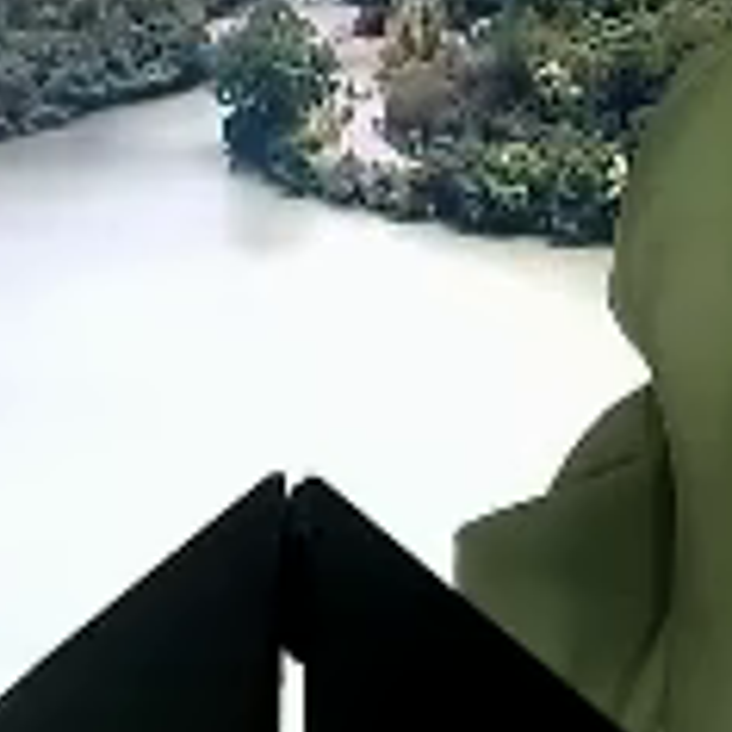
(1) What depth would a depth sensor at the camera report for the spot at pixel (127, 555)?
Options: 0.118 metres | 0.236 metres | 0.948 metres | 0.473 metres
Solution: 0.236 metres
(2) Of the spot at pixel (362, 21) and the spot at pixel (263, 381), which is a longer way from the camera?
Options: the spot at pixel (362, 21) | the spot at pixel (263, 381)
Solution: the spot at pixel (362, 21)
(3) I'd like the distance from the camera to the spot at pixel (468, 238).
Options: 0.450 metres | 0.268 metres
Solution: 0.268 metres
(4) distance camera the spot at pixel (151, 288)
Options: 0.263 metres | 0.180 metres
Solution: 0.263 metres
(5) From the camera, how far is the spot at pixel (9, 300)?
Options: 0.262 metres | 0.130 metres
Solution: 0.262 metres
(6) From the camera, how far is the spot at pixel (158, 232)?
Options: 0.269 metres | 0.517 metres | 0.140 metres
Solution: 0.269 metres
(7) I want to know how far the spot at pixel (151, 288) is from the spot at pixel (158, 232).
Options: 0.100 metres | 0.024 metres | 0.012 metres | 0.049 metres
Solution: 0.012 metres
